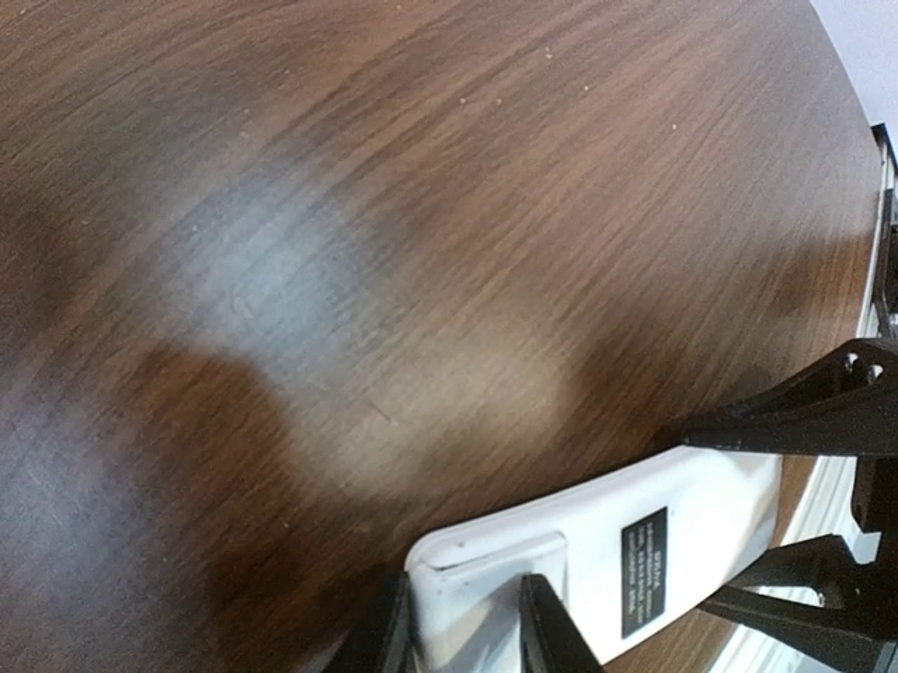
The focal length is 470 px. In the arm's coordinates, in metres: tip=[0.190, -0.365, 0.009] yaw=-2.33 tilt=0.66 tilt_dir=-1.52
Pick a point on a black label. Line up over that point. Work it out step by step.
Black label: at (643, 540)
Spot straight below the gripper: (465, 595)
Offset right in the picture ≈ 0.046 m
Offset up in the picture ≈ 0.005 m
Picture right, in the arm's axes = (cos(yaw), sin(yaw)) = (cos(-2.33), sin(-2.33)) = (-0.688, -0.725)
Picture up, in the arm's axes = (-sin(yaw), cos(yaw)) = (0.725, -0.688)
Move = offset right · picture right + offset up · picture up = 0.046 · (-0.688, -0.725) + 0.005 · (0.725, -0.688) = (-0.028, -0.037) m
New position = tip + move = (0.190, -0.365) + (-0.028, -0.037) = (0.162, -0.402) m
Distance to move = √((-0.028)² + (-0.037)²) = 0.046 m
Lined up before the move (within 0.02 m)? 0.046 ≥ 0.02, so no
